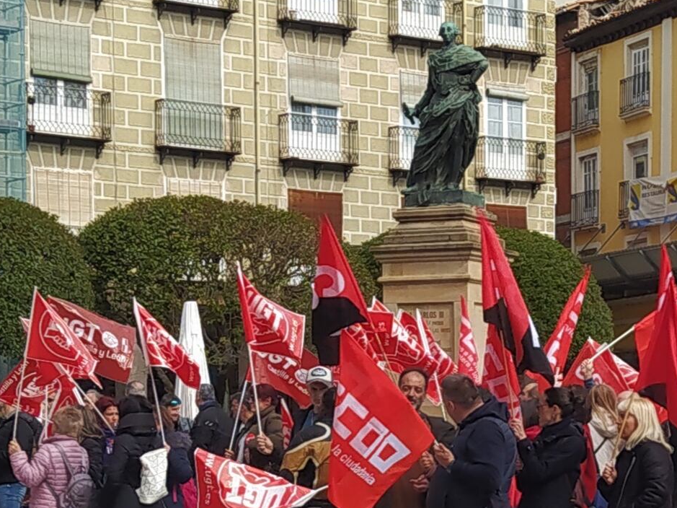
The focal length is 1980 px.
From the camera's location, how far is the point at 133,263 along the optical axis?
41.0m

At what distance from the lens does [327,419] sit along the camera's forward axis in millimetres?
14369

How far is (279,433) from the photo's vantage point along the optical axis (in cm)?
1496

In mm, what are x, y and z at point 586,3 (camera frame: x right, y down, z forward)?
(7204, -7267, 57836)

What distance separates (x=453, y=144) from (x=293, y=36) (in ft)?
78.0

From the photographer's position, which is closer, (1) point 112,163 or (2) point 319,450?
(2) point 319,450

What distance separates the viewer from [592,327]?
144 ft

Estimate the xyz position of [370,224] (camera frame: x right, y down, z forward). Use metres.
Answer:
(0.75, -0.69, 46.97)

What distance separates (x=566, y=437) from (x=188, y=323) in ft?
38.4

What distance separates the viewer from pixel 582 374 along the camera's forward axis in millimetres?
16264

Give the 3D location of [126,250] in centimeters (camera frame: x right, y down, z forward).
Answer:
(-439, -8, 4105)

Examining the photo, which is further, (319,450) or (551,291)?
(551,291)

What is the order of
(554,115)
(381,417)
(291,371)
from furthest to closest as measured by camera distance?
(554,115) > (291,371) > (381,417)

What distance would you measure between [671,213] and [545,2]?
6616 mm

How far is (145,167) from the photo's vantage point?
44.2 metres

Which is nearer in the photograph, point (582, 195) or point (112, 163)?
point (112, 163)

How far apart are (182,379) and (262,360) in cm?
181

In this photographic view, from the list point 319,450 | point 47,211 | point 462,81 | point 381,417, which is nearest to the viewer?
point 381,417

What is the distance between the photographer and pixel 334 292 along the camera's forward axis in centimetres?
1669

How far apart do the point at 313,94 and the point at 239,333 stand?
7.59 metres

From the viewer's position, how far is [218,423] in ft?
60.6

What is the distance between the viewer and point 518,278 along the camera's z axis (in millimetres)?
45662

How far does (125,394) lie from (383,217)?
32.0 m
